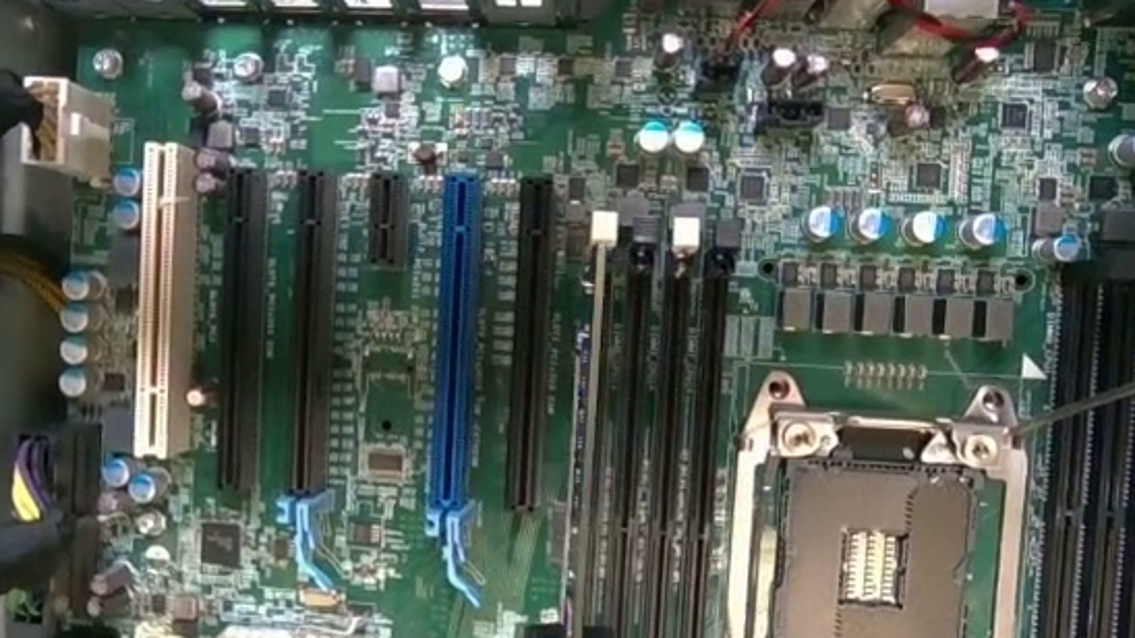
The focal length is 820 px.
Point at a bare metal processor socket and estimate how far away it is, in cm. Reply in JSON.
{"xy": [872, 564], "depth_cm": 22.1}
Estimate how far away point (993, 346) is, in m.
0.22
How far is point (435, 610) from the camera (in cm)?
23.3
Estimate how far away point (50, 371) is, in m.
0.24
